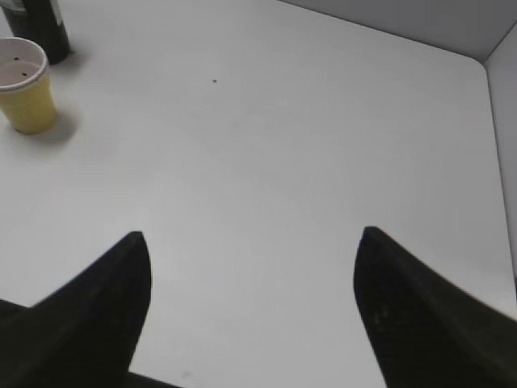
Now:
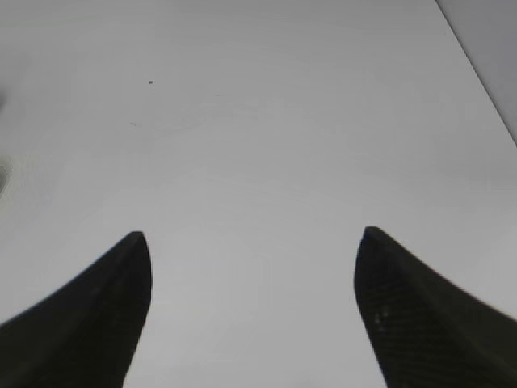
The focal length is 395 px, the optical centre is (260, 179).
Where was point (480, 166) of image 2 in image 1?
[469, 246]
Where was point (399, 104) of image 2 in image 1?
[421, 168]
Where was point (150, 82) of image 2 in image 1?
[214, 82]
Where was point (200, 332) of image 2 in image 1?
[199, 306]
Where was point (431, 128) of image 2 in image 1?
[440, 199]
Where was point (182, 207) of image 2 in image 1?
[213, 200]
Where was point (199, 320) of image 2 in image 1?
[201, 297]
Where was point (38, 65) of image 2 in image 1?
[127, 35]
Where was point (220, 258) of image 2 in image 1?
[231, 252]
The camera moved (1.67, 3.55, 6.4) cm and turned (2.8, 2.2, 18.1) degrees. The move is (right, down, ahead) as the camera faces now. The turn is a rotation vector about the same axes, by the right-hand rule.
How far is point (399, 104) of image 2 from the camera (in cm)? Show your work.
Match in image 1: (421, 168)
Lens distortion: small
Without the rotation = (421, 168) rotated by (-2.8, -2.2, -18.1) degrees = (395, 141)
Shift in y = 141 - 104 = 37 px
Pixels from centre = 141 - 179 = -38 px
Depth = (focal length * move down - pixels from centre * move ahead) / shift = (395 * 3.55 - (-38) * 6.4) / 37 = (1402.25 - (-243.2)) / 37 = 1645.45 / 37 = 44.5 cm
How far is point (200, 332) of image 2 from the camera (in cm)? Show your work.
Match in image 1: (199, 306)
Lens distortion: small
Without the rotation = (199, 306) rotated by (-2.8, -2.2, -18.1) degrees = (229, 343)
Shift in x = 229 - 200 = 29 px
Pixels from centre = 229 - 260 = -31 px
Depth = (focal length * move right - pixels from centre * move ahead) / shift = (395 * 1.67 - (-31) * 6.4) / 29 = (659.65 - (-198.4)) / 29 = 858.05 / 29 = 29.6 cm
